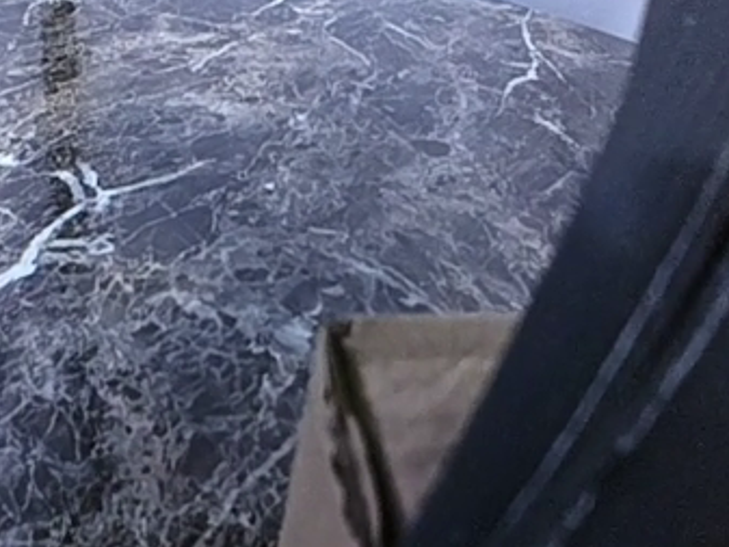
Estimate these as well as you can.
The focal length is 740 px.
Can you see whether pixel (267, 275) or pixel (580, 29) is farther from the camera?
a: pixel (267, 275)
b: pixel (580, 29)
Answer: b
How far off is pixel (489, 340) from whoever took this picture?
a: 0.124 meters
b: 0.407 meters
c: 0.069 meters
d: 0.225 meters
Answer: c
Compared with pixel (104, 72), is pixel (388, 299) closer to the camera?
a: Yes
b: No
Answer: a
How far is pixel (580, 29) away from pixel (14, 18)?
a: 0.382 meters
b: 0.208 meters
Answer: a
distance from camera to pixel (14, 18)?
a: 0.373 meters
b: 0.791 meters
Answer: a
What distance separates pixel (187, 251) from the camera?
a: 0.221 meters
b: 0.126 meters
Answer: a
